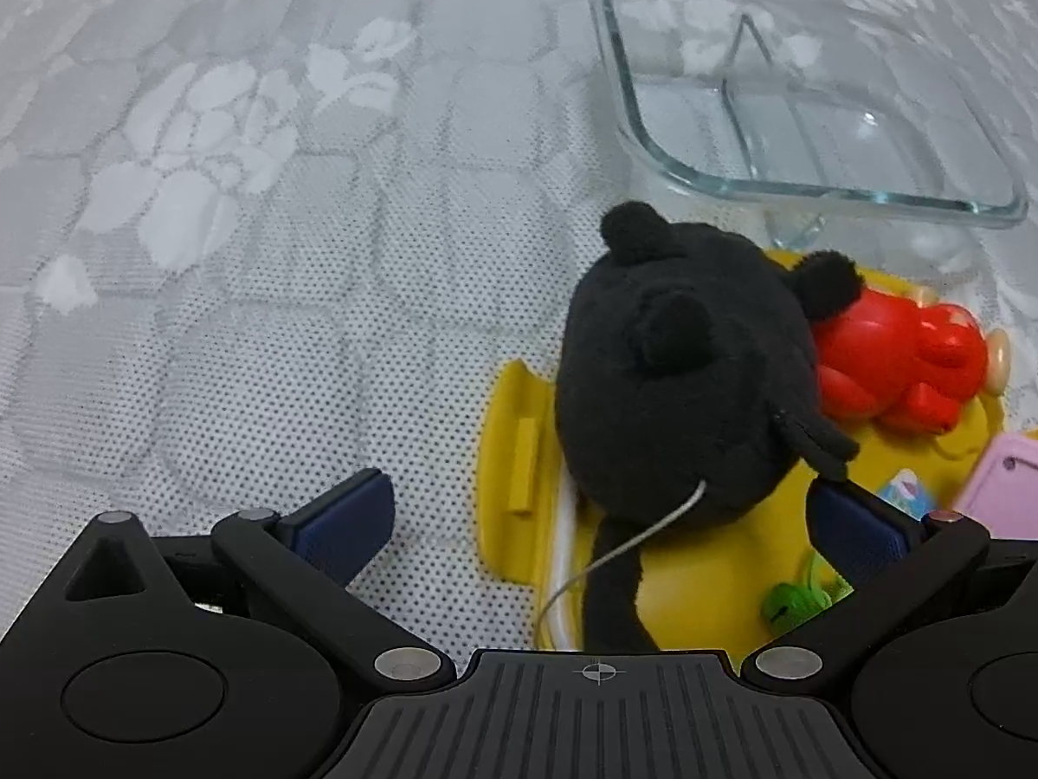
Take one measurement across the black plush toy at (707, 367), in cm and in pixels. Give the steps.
Real size: about 7.6 cm
Endpoints: (703, 526), (712, 227)
Size in pixels = sqrt((712 - 703)^2 + (526 - 227)^2) = 299 px
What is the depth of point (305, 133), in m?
0.243
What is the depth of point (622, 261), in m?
0.162
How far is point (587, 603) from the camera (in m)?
0.160
